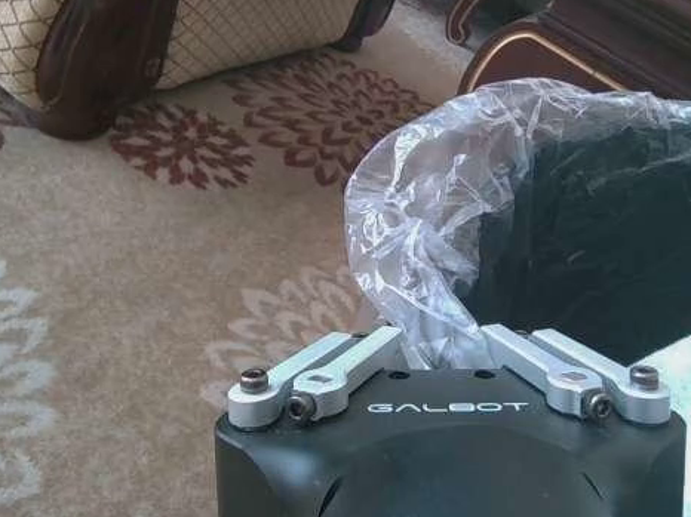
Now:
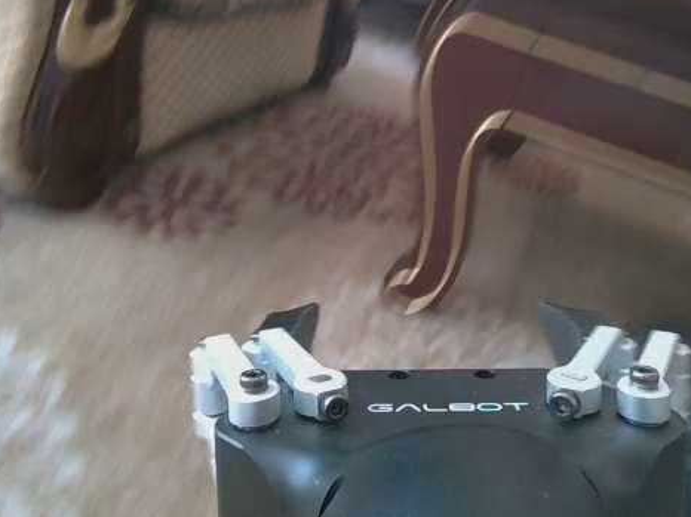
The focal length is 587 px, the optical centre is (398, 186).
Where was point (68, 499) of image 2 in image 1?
[38, 449]
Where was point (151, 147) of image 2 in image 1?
[172, 83]
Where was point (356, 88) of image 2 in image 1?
[386, 52]
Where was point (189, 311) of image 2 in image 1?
[184, 268]
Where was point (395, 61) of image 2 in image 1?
[429, 29]
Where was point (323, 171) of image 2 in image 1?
[341, 138]
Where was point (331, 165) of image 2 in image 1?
[349, 133]
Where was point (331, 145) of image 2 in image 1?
[352, 111]
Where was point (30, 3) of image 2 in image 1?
out of view
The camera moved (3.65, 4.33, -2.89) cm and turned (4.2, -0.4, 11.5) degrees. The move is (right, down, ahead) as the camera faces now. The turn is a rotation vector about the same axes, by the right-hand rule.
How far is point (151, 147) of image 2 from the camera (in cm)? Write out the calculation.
Match in image 1: (172, 83)
Lens distortion: small
Corrected for the turn = (172, 83) rotated by (-4.2, 0.4, -11.5) degrees = (167, 173)
Disparity in y = 173 - 147 = 26 px
Pixels from centre = 173 - 186 = -13 px
Depth = (focal length · move down - pixels from centre · move ahead) / disparity = (587 · 4.33 - (-13) · (-2.89)) / 26 = (2541.71 - 37.57) / 26 = 2504.14 / 26 = 96.3 cm
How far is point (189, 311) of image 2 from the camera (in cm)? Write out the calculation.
Match in image 1: (184, 268)
Lens distortion: small
Corrected for the turn = (184, 268) rotated by (-4.2, 0.4, -11.5) degrees = (211, 353)
Disparity in y = 353 - 311 = 42 px
Pixels from centre = 353 - 186 = 167 px
Depth = (focal length · move down - pixels from centre · move ahead) / disparity = (587 · 4.33 - 167 · (-2.89)) / 42 = (2541.71 - (-482.63)) / 42 = 3024.34 / 42 = 72.0 cm
